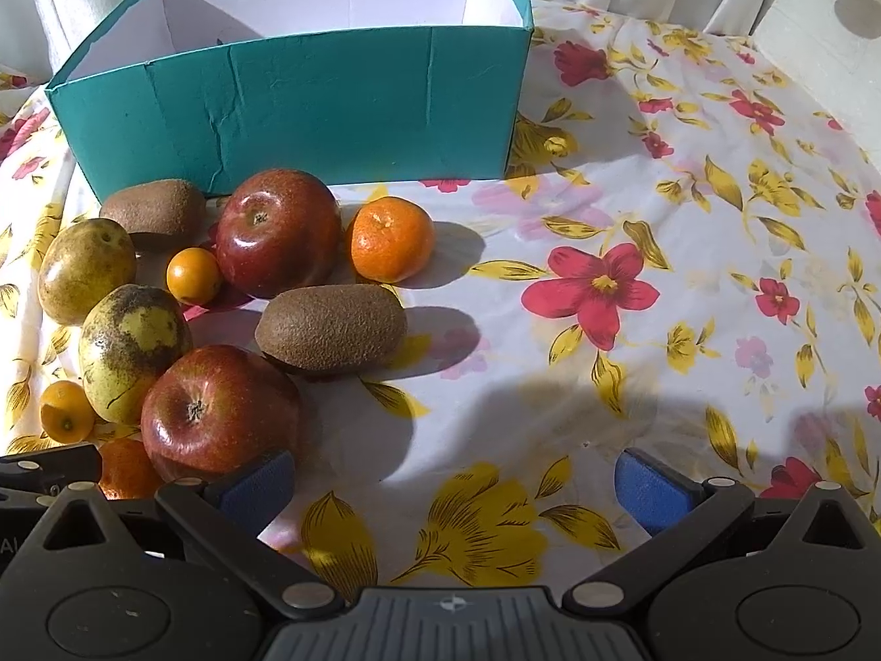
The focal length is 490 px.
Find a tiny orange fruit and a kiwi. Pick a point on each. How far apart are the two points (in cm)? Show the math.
Tiny orange fruit: at (389, 239), depth ~ 23.6 cm
Kiwi: at (320, 328), depth ~ 19.9 cm
Difference in the image plane ~ 5.0 cm
Depth difference = 23.6 - 19.9 = 3.7 cm
Total distance = sqrt(difference in the image plane**2 + depth difference**2) = sqrt(5.0**2 + 3.7**2) = 6.2 cm
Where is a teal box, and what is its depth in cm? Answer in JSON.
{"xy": [346, 60], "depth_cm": 21.7}
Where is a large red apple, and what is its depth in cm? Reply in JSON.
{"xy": [280, 236], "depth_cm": 21.9}
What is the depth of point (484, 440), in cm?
22.1
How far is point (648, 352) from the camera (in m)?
0.252
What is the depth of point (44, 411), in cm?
17.8
